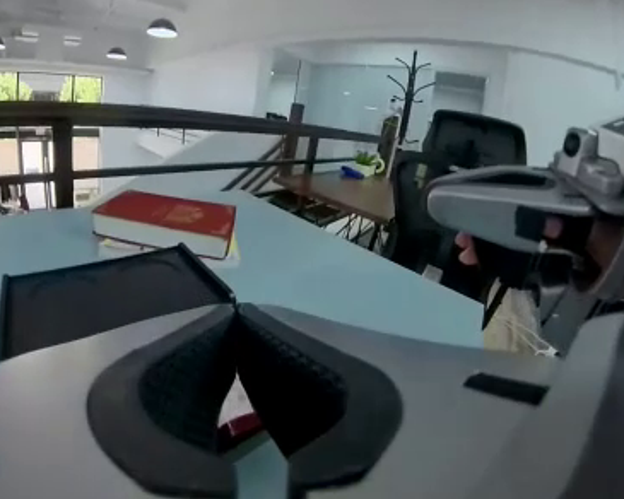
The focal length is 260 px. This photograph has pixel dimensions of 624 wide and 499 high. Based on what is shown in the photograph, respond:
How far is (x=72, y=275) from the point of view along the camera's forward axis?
9.15 inches

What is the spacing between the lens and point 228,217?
515 millimetres

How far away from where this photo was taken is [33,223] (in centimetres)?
36.4

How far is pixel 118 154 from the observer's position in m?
5.545

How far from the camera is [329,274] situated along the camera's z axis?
540 mm

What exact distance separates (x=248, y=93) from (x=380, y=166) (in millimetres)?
3458

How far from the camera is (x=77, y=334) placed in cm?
18.6

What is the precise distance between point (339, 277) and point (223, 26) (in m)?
5.527

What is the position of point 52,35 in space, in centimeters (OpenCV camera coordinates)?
(-518.6, -428.2, 229.8)

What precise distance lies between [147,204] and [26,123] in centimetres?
48.8

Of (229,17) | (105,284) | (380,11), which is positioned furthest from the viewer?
(229,17)

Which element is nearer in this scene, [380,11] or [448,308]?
[448,308]

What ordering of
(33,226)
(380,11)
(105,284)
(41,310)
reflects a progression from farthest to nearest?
(380,11) > (33,226) > (105,284) > (41,310)

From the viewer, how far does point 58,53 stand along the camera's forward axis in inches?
105.62

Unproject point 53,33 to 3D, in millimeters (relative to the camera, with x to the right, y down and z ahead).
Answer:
(-5151, -4325, 2303)

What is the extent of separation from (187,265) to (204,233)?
115 millimetres

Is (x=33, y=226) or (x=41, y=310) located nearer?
(x=41, y=310)

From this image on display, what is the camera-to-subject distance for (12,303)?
16.5 cm

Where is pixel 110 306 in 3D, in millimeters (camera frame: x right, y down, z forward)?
(-210, 74, 228)

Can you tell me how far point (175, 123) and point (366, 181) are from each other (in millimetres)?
1222

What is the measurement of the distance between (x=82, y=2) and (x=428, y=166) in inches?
268.04

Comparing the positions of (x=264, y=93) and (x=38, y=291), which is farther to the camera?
(x=264, y=93)

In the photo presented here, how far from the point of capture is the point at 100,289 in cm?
23.8
